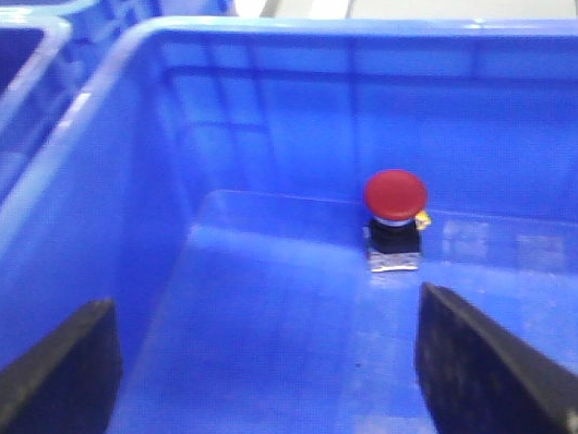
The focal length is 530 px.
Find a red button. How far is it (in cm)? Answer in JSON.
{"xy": [394, 193], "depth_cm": 32.3}
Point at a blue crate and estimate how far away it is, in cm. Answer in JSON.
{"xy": [192, 192], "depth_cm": 41.8}
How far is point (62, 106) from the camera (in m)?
0.35
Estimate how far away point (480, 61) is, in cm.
29.2
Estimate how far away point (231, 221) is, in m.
0.42
